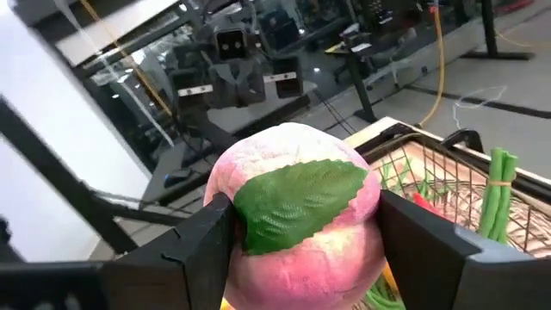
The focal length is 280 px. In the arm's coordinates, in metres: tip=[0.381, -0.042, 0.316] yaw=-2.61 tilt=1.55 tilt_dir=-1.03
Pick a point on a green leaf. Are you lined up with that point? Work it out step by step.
Green leaf: pixel (297, 211)
Where the gripper would land if lowered straight down: (308, 201)
Offset right in the picture ≈ -0.002 m
Offset up in the picture ≈ -0.017 m
Picture right, in the arm's axes = (cos(yaw), sin(yaw)) = (cos(-2.61), sin(-2.61)) = (-0.862, -0.507)
Picture up, in the arm's axes = (-sin(yaw), cos(yaw)) = (0.507, -0.862)
Move = offset right * picture right + offset up * picture up = -0.002 * (-0.862, -0.507) + (-0.017) * (0.507, -0.862) = (-0.007, 0.016) m
New position = tip + move = (0.381, -0.042) + (-0.007, 0.016) = (0.374, -0.026) m
Distance to move = sqrt((-0.007)^2 + 0.016^2) = 0.017 m
Lined up (within 0.02 m)? 0.017 < 0.02, so yes
